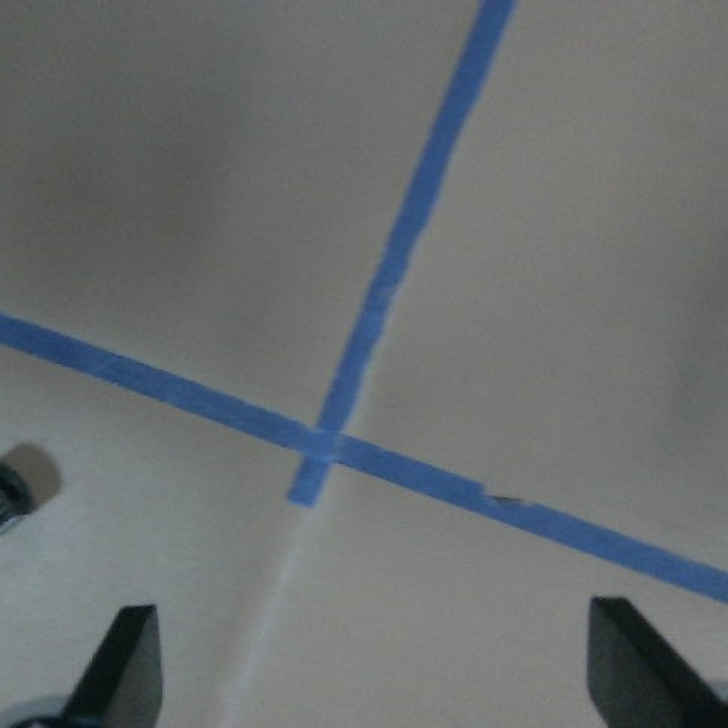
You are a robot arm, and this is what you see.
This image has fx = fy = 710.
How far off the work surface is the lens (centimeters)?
The camera is at 22.7 centimetres.

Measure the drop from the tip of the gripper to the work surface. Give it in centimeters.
The tips are 7.4 centimetres up.

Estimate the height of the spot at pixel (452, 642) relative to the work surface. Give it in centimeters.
It's 0.0 centimetres up.

